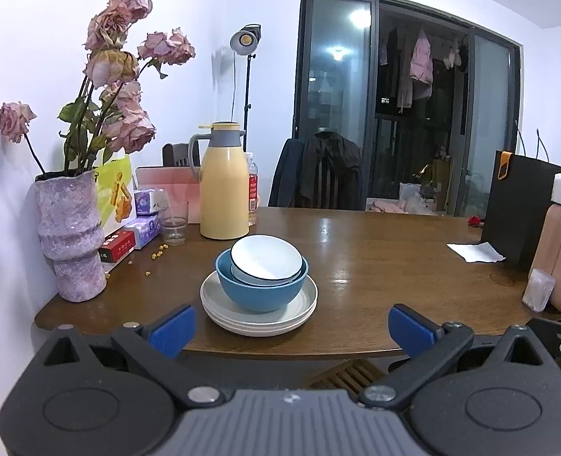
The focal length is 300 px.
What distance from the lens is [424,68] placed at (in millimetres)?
2526

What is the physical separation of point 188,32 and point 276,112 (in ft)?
3.425

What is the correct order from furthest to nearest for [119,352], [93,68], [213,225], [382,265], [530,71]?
[530,71] > [213,225] > [382,265] > [93,68] > [119,352]

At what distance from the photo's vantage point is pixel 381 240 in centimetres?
85.4

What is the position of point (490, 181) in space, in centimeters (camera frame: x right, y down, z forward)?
(216.3, -48.8, 254.4)

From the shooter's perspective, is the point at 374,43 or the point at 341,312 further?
the point at 374,43

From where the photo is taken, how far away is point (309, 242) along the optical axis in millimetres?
833

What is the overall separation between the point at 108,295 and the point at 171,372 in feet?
1.806

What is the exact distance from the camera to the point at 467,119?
2.342 metres

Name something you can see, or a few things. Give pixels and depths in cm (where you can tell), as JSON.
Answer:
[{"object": "blue bowl", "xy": [261, 292], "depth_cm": 42.8}, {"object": "clear glass", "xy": [173, 221]}, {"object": "white paper", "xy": [475, 252], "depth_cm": 78.4}, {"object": "black bag", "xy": [517, 209], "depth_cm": 67.4}, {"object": "yellow thermos jug", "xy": [223, 188], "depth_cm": 76.3}, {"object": "mottled pink vase", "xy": [71, 238], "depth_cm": 42.7}]

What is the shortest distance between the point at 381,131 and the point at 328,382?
11.680ft

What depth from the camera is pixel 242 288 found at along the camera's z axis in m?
0.429

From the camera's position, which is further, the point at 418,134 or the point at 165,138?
the point at 418,134

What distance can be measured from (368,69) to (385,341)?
2.352m

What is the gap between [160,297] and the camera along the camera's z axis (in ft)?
1.711

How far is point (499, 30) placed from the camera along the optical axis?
1835 mm

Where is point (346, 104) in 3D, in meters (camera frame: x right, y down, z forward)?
(0.535, -1.021, 2.305)

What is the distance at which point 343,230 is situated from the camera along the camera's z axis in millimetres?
935
